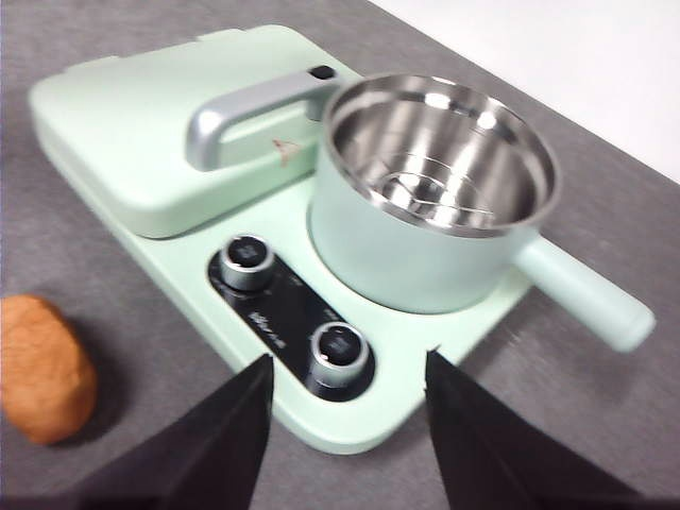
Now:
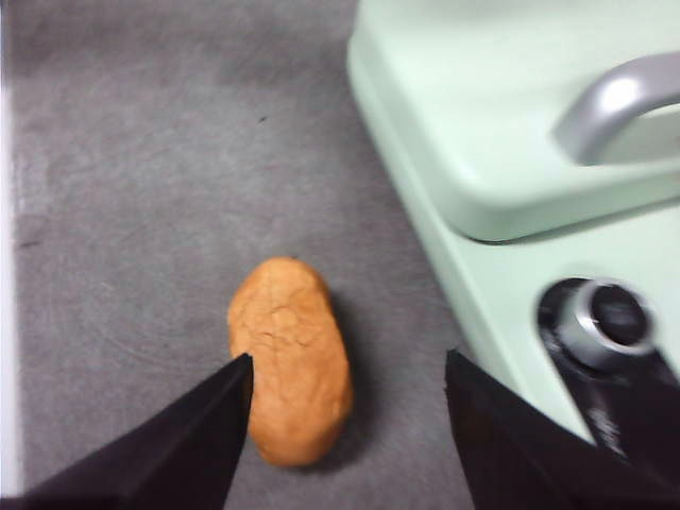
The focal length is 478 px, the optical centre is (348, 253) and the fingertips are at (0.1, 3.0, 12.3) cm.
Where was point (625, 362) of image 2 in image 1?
[262, 278]
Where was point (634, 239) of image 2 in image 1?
[267, 210]
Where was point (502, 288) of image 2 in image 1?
[182, 264]
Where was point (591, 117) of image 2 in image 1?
[198, 139]
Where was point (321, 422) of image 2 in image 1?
[64, 389]
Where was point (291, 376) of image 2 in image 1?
[31, 368]
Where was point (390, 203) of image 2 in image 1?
[110, 240]
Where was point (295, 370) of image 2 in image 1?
[34, 363]
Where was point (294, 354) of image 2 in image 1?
[31, 353]
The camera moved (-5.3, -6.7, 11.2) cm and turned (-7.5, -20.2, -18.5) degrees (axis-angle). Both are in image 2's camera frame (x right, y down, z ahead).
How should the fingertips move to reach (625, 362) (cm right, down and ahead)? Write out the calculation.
Match in image 1: (262, 278)
Lens distortion: small
With the camera's turn undone = (262, 278) rotated by (7.5, 20.2, 18.5) degrees = (436, 214)
Parallax in x = 436 − 625 = -189 px
Pixels from centre = 436 − 348 = 88 px
Depth = (focal length × move right − pixels from centre × move ahead) / parallax = (478 × (-5.3) − 88 × 11.2) / (-189) = (-2533.4 − 985.6) / (-189) = -3519 / (-189) = 18.6 cm
Right of the camera = (x − centre x) × depth / focal length = (625 − 348) × 18.6 / 478 = 10.8 cm
Down from the camera = (y − centre y) × depth / focal length = (362 − 253) × 18.6 / 478 = 4.2 cm
From the fingertips = (right, down, depth) − fingertips = (10.8, 4.2, 18.6) − (0.1, 3.0, 12.3) = (10.7, 1.2, 6.3) cm
Is that point where the fingertips would close? no
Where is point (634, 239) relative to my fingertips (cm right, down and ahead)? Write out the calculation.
Match in image 1: (267, 210)
Lens distortion: small
With the camera's turn undone = (267, 210) rotated by (7.5, 20.2, 18.5) degrees = (464, 149)
Parallax in x = 464 − 634 = -170 px
Pixels from centre = 464 − 348 = 116 px
Depth = (focal length × move right − pixels from centre × move ahead) / parallax = (478 × (-5.3) − 116 × 11.2) / (-170) = (-2533.4 − 1299.2) / (-170) = -3832.6 / (-170) = 22.5 cm
Right of the camera = (x − centre x) × depth / focal length = (634 − 348) × 22.5 / 478 = 13.5 cm
Down from the camera = (y − centre y) × depth / focal length = (239 − 253) × 22.5 / 478 = -0.7 cm
From the fingertips = (right, down, depth) − fingertips = (13.5, -0.7, 22.5) − (0.1, 3.0, 12.3) = (13.4, -3.7, 10.2) cm
Is that point where the fingertips would close? no
